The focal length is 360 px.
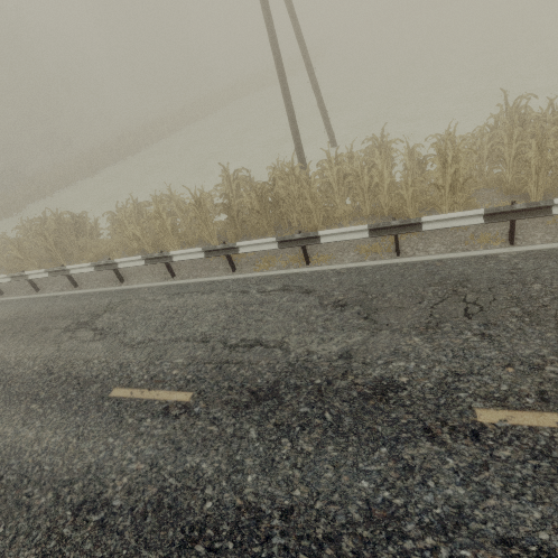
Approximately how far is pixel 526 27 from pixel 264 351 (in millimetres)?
34498

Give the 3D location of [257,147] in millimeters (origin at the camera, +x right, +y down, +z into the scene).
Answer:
(-1463, -8351, 22891)

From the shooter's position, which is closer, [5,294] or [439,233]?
[439,233]

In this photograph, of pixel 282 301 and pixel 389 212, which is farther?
pixel 389 212

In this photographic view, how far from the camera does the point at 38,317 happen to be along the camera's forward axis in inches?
393

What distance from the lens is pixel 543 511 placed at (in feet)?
11.5

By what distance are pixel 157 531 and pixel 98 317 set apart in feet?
20.0

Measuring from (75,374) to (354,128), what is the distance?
18.0 m

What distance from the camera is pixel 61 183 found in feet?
96.5

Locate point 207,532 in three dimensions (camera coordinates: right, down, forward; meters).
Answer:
(-0.84, 2.97, 4.10)

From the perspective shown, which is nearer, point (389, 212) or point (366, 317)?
point (366, 317)

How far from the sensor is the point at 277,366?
5886 millimetres

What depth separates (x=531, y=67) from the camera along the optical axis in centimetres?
1909

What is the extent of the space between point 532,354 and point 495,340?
17.7 inches

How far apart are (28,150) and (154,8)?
29472 millimetres

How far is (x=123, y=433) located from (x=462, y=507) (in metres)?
4.75

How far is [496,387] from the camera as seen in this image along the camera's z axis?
464cm

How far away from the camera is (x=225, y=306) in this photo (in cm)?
781

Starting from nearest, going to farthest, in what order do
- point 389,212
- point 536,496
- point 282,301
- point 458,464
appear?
point 536,496 < point 458,464 < point 282,301 < point 389,212

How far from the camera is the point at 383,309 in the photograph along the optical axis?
6365mm

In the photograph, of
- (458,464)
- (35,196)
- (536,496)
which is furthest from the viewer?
(35,196)
